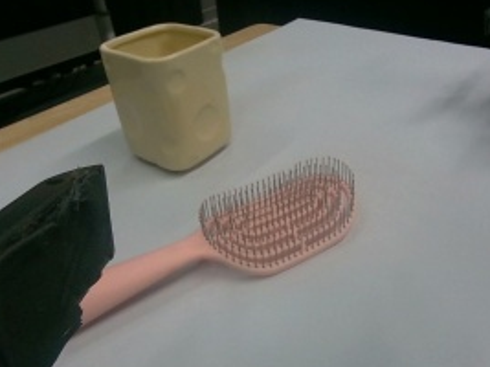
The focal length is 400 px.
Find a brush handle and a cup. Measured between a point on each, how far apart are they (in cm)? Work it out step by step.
Brush handle: pixel (131, 276), depth ~ 24.3 cm
Cup: pixel (162, 63), depth ~ 30.0 cm
Offset across the image ~ 14.5 cm
Depth offset = 30.0 - 24.3 = 5.7 cm
Distance = sqrt(offset across the image**2 + depth offset**2) = sqrt(14.5**2 + 5.7**2) = 15.6 cm
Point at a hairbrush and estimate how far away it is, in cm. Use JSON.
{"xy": [270, 222], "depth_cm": 29.2}
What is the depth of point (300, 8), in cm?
110.9
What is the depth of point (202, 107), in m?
0.34
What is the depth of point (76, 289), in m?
0.07
